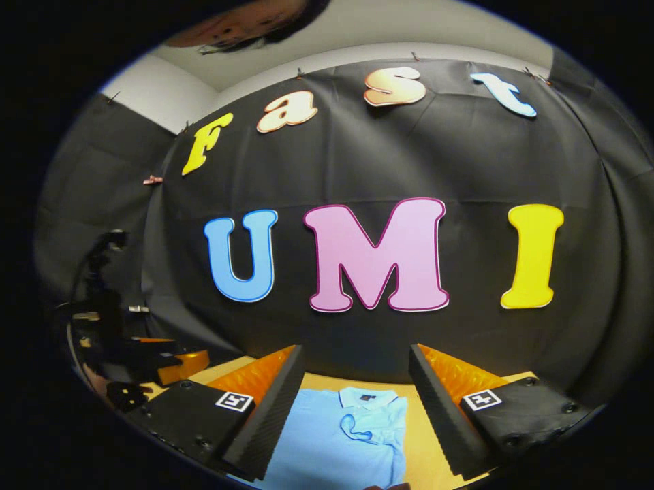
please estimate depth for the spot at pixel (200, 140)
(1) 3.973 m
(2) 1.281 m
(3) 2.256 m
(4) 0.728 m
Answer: 4
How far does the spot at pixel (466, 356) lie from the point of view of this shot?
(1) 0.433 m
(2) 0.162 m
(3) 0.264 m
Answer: 1
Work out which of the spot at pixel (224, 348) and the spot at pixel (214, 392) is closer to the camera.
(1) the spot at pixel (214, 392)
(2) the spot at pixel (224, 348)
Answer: 1
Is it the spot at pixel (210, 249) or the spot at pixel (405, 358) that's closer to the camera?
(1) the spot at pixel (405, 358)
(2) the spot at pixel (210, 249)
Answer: 1
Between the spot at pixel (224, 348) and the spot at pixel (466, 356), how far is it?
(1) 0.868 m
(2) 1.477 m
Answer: 1
